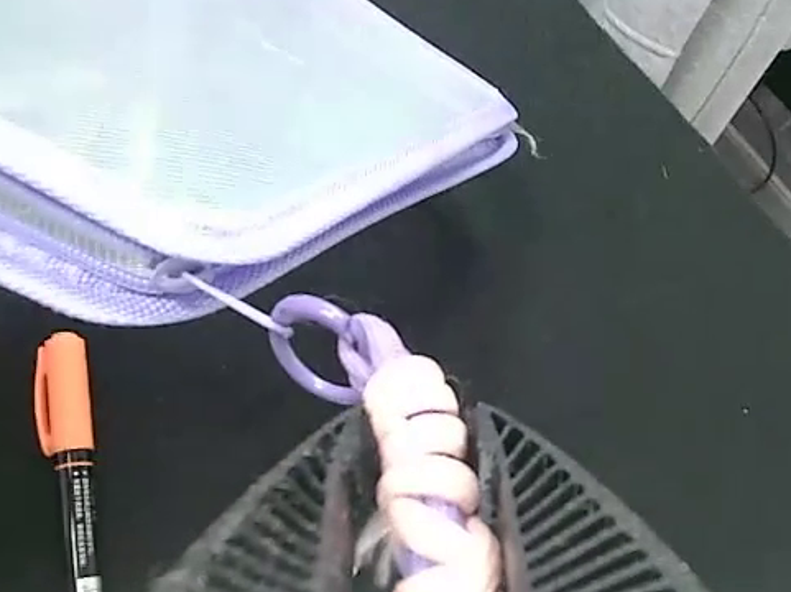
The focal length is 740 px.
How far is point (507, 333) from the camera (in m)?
0.32
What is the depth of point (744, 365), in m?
0.36
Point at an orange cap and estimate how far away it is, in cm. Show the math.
Pixel: (61, 374)
Opposite edges: (56, 334), (66, 449)
Size in pixels = √((66 - 56)² + (449 - 334)²) = 115 px
Physical size ≈ 4.0 cm
Distance = focal length × physical size / size in pixels = 740 × 4.0 / 115 = 25.7 cm
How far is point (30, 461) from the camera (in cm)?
24.2
